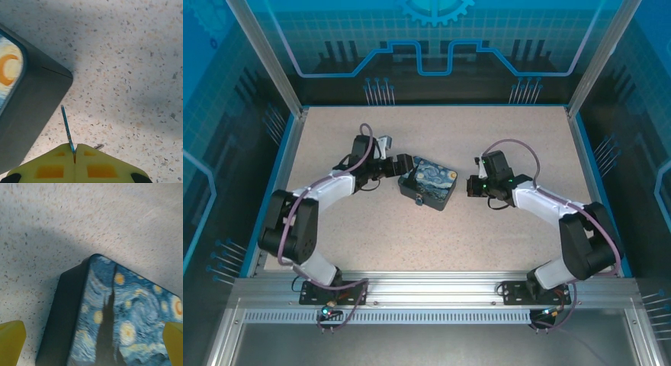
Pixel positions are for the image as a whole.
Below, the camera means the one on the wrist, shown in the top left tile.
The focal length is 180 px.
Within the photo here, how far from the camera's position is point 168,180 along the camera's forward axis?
0.144m

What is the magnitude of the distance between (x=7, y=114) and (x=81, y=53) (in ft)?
0.306

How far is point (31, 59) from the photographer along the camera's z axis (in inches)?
4.10

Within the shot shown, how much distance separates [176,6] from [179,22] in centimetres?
1.4

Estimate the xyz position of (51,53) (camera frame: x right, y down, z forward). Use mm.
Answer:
(-42, -40, 183)

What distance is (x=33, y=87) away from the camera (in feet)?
0.384

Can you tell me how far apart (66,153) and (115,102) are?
88 millimetres

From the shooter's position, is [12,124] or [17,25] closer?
[12,124]

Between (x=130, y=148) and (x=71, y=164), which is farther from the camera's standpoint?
(x=130, y=148)

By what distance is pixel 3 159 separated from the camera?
14.1 cm

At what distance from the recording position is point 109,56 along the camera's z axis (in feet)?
0.541

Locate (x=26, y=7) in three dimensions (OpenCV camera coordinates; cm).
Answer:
(-7.5, -9.8, 19.7)

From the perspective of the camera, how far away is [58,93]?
6.25 inches

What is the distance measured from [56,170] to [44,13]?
17.1 cm

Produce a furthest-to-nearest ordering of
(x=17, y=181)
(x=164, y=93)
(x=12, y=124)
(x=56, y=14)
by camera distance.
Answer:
(x=56, y=14) > (x=164, y=93) > (x=12, y=124) > (x=17, y=181)

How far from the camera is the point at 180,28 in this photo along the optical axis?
150mm

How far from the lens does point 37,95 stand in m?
0.127

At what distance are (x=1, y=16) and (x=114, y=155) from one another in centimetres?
20.6

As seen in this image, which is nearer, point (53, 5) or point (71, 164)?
point (71, 164)

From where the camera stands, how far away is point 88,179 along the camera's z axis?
61 millimetres

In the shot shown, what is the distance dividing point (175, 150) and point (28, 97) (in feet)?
0.388

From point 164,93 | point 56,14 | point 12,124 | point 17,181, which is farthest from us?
point 56,14

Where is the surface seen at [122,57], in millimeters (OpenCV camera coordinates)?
(28, -30, 161)
